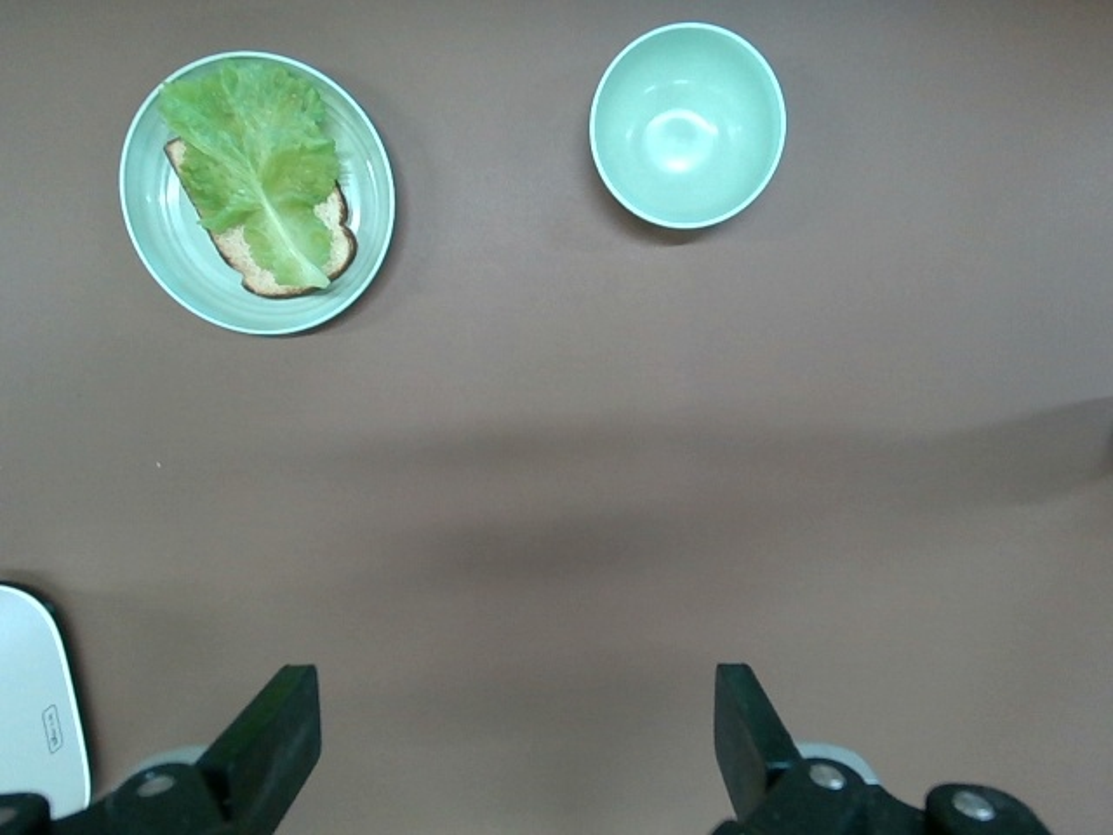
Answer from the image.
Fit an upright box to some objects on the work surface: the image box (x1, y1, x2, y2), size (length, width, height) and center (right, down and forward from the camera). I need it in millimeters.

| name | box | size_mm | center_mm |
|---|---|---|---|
| light green plate | [120, 52, 395, 334] | [197, 195, 26] | [-220, -164, 507] |
| light green bowl | [590, 23, 786, 228] | [132, 128, 51] | [92, -206, 490] |

